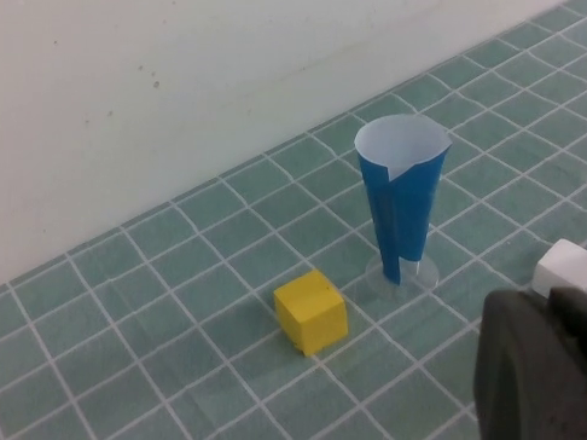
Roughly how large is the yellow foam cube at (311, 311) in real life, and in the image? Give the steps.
Real size ≈ 4.9 cm
Opposite edges: (294, 279), (328, 343)
Size in the image = sqrt((328 - 294)^2 + (343 - 279)^2) = 72 px
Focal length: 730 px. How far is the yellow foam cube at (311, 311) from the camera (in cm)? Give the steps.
Distance from the camera = focal length * real size / size in the image = 730 * 4.9 / 72 = 49.7 cm
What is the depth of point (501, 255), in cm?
56.2
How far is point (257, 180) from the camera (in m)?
0.674
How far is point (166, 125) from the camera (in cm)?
62.9
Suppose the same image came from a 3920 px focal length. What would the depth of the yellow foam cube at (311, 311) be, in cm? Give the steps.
Distance from the camera = focal length * real size / size in the image = 3920 * 4.9 / 72 = 266.8 cm
